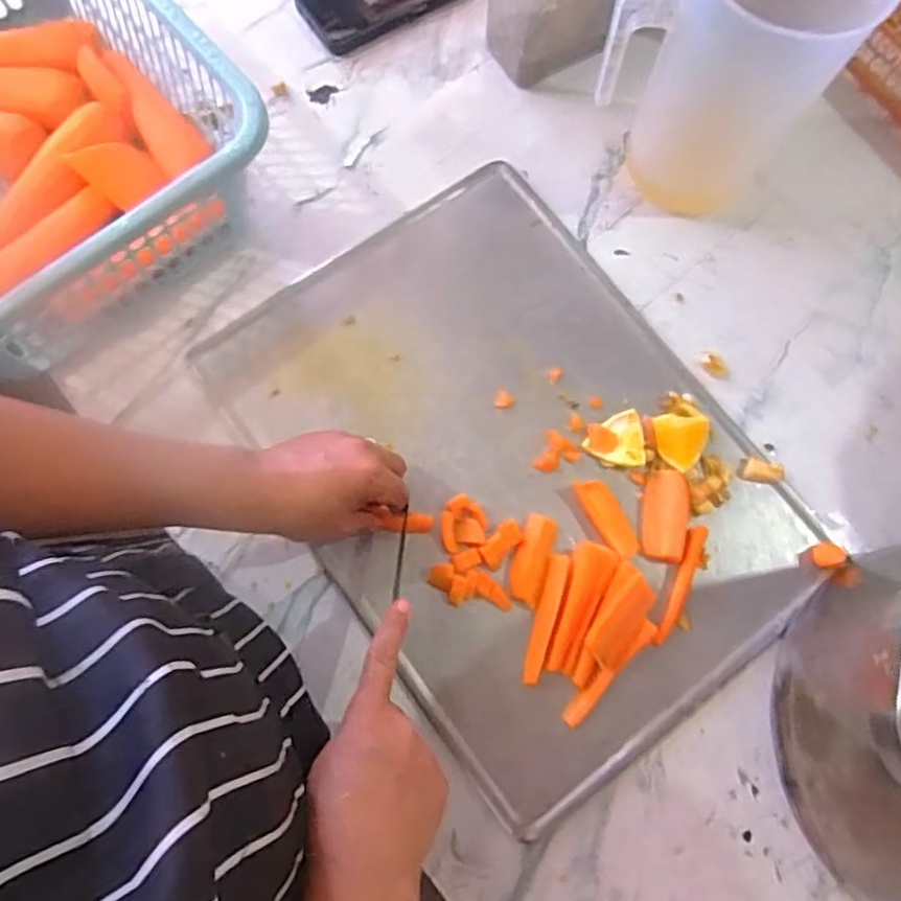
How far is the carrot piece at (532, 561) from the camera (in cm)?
50.7
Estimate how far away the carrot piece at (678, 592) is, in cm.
50.0
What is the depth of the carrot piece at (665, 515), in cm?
52.5
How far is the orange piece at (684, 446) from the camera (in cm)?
53.2
